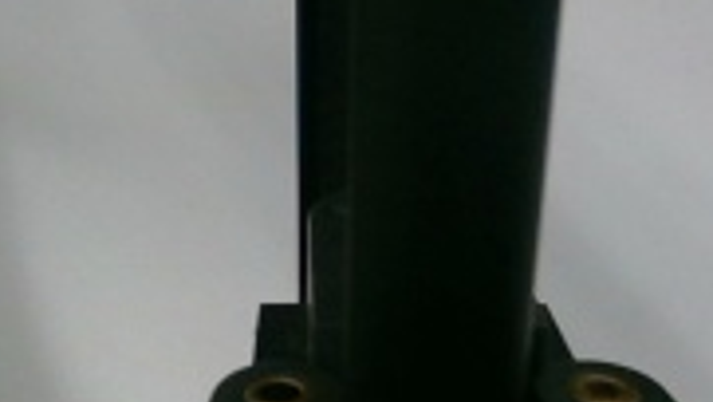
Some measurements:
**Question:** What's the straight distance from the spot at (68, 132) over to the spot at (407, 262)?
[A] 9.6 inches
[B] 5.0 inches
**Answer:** A

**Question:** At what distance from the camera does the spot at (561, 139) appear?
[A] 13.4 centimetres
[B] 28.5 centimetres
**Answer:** B

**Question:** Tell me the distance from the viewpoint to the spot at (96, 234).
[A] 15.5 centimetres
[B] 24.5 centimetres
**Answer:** B

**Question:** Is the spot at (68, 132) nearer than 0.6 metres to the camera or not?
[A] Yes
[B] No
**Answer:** A

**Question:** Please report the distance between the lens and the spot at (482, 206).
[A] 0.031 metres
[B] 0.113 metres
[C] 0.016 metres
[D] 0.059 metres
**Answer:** D

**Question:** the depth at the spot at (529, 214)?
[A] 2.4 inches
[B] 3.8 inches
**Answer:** A

